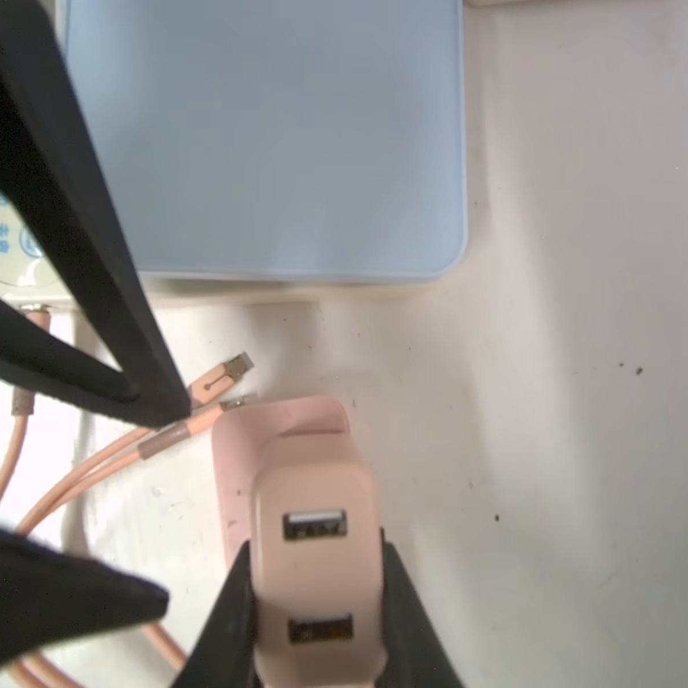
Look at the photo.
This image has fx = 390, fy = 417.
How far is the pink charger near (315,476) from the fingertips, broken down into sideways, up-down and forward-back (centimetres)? left: 0.1 centimetres, up: 3.2 centimetres, back: 0.6 centimetres
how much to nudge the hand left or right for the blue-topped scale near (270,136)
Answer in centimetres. left: 1.6 centimetres
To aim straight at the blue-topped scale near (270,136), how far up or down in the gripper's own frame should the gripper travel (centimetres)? up: 8.7 centimetres
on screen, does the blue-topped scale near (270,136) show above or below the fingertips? above
